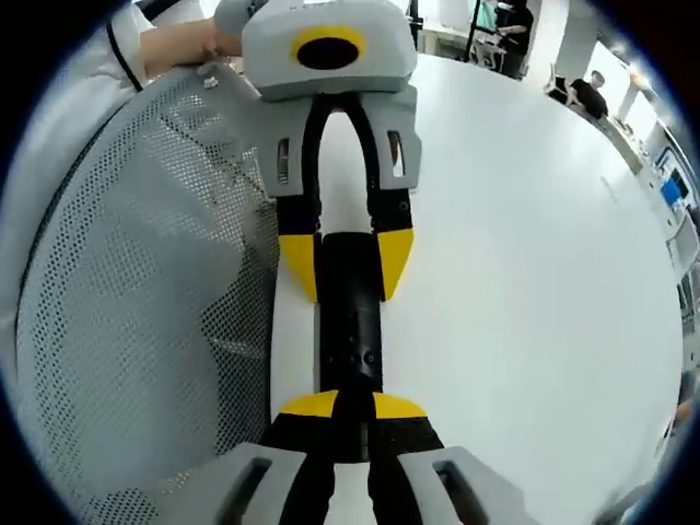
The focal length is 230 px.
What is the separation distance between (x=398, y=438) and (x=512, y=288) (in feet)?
0.499

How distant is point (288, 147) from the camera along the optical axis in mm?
111

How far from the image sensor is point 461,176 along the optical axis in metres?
0.194

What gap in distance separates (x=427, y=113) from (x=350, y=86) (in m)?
0.225

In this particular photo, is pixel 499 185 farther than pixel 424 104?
No

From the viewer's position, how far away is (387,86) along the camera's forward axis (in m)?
0.086

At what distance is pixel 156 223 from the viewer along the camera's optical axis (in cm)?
13.3

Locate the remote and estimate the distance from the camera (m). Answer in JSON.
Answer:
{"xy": [350, 317], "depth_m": 0.139}

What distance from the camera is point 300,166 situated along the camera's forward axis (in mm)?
114

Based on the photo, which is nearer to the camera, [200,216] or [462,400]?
[462,400]

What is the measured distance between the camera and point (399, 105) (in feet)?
0.312

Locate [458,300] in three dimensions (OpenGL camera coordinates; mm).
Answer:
(78, -14, -153)

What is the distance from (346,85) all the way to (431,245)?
12.7cm

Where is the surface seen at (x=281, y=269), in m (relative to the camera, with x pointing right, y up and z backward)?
(-0.051, 0.008, -0.166)

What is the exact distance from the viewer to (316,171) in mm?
129

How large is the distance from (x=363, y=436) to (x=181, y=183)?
24.6 cm

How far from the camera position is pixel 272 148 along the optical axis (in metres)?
0.108
